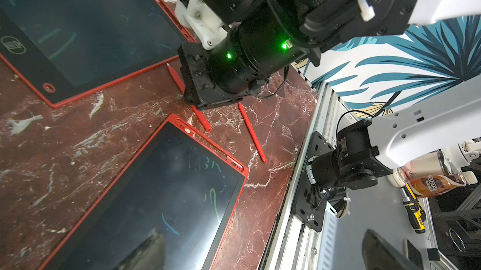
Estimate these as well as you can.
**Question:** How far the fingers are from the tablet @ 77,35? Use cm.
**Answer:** Right now, the tablet @ 77,35 is 31.9 cm from the gripper tips.

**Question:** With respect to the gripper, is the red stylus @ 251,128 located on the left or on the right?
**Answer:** The side of the gripper that the red stylus @ 251,128 is on is the left.

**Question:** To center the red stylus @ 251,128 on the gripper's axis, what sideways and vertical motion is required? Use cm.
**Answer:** The in-plane displacement from the gripper axis to the red stylus @ 251,128 amounts to 2.2 cm left and 8.1 cm down.

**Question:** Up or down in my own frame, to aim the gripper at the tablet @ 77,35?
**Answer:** To aim directly at the tablet @ 77,35, the end effector must shift, in its own frame, up.

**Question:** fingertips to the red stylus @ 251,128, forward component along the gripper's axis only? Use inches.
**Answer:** Moving straight along its axis, the tool tip reaches the level of the red stylus @ 251,128 after 10.3 in.

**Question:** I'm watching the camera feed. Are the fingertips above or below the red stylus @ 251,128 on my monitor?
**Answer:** The fingertips appear below the red stylus @ 251,128 in the picture.

